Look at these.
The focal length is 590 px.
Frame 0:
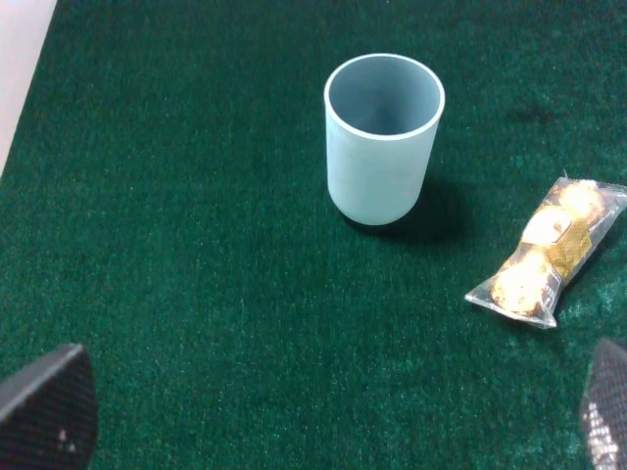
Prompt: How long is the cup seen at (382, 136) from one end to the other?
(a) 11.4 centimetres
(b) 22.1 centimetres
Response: a

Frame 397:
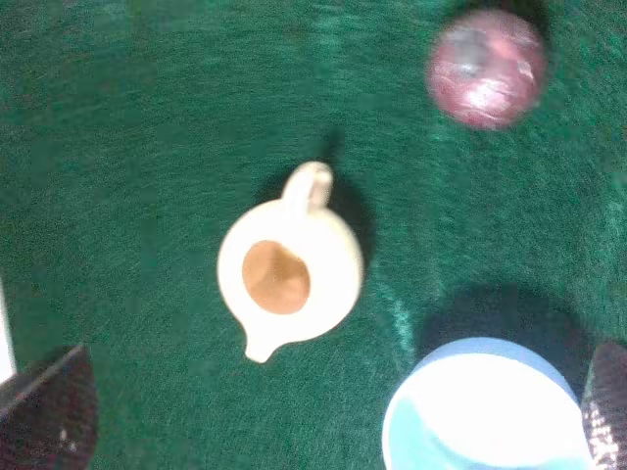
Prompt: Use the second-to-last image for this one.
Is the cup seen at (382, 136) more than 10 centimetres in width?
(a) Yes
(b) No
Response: b

